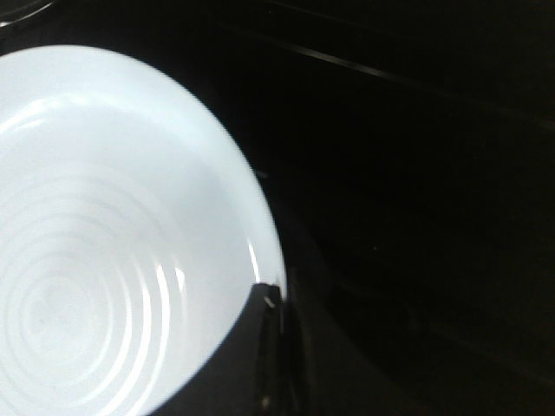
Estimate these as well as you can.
Let me know the depth of the plate at x=104, y=260. Use meters. Round it.
Answer: 0.15 meters
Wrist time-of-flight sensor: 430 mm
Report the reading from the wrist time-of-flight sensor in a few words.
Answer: 430 mm
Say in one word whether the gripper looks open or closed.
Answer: Closed
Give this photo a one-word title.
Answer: Tableware
What's the spatial distance between point x=21, y=117 and the plate at x=104, y=260, in meters? Round it.
Answer: 0.06 meters
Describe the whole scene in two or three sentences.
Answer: A round, glossy white plate with concentric rings fills much of the left side of the view and is cut off by the image edge. A dark, blurry gripper is at its rim near the bottom centre. The rest of the scene is a very dark surface with a few faint streaks of light.
